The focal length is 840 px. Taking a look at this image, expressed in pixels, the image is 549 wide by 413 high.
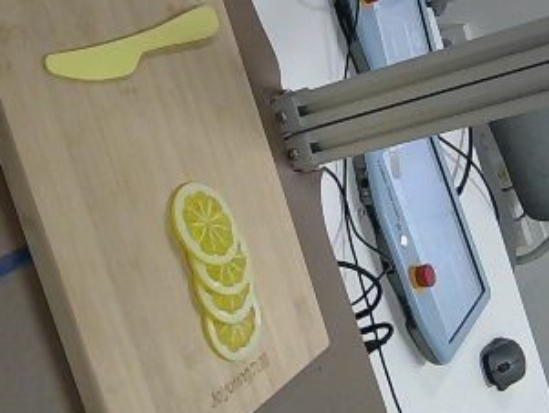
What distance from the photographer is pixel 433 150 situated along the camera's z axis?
115.9 centimetres

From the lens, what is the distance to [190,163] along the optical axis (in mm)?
584

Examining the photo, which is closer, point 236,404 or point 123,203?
point 123,203

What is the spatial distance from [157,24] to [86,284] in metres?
0.194

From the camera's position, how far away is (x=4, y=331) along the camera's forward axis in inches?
18.15

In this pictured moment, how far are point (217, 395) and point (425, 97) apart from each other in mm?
266

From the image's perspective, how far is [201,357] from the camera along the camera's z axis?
55.7 cm

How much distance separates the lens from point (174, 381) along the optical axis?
0.533 m

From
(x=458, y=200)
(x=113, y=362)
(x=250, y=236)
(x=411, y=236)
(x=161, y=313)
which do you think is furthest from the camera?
(x=458, y=200)

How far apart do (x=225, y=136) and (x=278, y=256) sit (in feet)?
0.333

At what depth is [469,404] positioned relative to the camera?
115.5 centimetres

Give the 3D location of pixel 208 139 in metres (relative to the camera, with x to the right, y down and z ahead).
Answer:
(-0.047, -0.048, 0.605)

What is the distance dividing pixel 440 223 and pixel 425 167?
79 mm

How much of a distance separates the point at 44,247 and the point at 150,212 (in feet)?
0.278

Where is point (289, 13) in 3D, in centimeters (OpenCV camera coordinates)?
(1.7, -22.2, 96.8)

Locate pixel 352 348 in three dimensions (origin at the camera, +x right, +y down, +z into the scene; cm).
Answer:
(6.9, 12.5, 74.5)

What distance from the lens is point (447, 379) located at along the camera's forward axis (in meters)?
1.118

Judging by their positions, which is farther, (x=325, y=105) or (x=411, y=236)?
(x=411, y=236)

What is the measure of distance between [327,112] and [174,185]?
0.167m

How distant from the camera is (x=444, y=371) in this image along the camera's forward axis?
1.116 m

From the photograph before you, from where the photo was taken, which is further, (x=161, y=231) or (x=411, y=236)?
(x=411, y=236)

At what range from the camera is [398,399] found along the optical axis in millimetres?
1003

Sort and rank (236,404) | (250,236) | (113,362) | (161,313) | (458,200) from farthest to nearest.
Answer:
1. (458,200)
2. (250,236)
3. (236,404)
4. (161,313)
5. (113,362)
